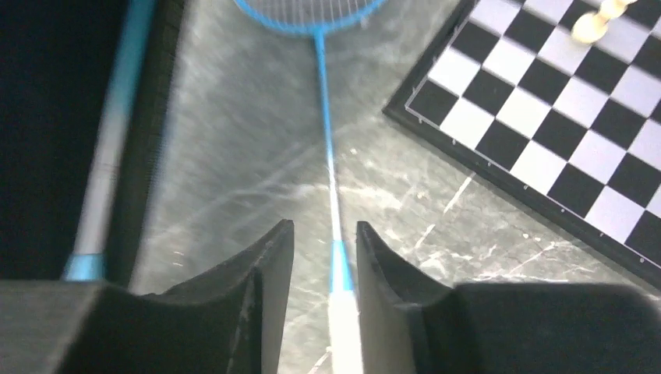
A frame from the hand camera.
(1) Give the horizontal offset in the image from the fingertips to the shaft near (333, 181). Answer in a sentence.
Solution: In the left-right direction, the shaft near (333, 181) is displaced from the claw by 2 mm right.
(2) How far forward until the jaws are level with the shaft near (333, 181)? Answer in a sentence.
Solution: The shaft near (333, 181) lies ahead of the gripper tips, along the gripper axis, by 129 mm.
